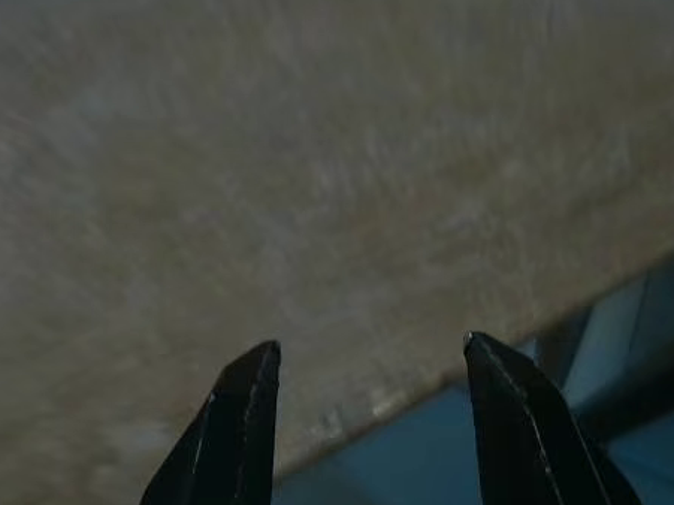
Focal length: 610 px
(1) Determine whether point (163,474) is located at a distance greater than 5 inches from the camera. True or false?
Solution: false
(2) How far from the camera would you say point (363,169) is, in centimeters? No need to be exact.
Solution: approx. 20 centimeters
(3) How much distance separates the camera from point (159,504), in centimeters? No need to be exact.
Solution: approx. 7 centimeters
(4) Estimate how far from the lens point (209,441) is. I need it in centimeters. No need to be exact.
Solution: approx. 8 centimeters
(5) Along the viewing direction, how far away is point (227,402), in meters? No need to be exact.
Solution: approx. 0.08 meters
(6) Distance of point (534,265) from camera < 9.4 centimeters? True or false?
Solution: false
